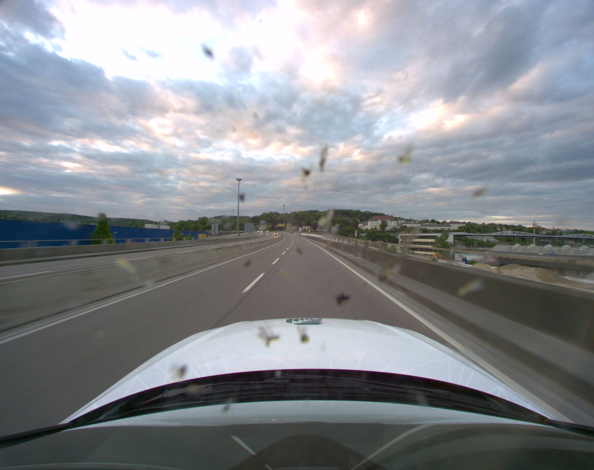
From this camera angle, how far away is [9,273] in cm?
848

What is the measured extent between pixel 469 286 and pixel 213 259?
41.2 ft

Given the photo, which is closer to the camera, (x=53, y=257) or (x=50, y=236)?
(x=53, y=257)

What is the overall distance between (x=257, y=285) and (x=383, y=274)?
4.12m

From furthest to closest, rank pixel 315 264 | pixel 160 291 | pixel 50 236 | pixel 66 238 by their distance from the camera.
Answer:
pixel 66 238, pixel 50 236, pixel 315 264, pixel 160 291

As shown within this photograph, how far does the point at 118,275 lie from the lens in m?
6.84

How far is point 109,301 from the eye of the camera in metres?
5.34

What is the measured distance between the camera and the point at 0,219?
124ft

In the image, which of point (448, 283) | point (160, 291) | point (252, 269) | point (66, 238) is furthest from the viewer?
point (66, 238)

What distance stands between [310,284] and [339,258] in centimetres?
799

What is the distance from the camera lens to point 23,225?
136ft

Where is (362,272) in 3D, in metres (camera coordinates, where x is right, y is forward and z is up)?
(2.41, 8.73, -1.52)

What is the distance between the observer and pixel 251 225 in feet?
257

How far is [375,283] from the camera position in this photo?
6990mm

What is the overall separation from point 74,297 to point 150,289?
1545mm

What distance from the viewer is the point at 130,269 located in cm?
735

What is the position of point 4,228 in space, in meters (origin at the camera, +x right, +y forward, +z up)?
(-51.41, 38.48, 0.83)

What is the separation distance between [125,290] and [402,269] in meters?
8.34

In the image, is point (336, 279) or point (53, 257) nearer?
point (336, 279)

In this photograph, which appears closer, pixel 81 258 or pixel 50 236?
pixel 81 258

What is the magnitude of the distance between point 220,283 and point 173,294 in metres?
1.51

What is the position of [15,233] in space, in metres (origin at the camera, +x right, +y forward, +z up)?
(-51.65, 40.22, 0.03)

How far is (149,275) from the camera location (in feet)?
26.3
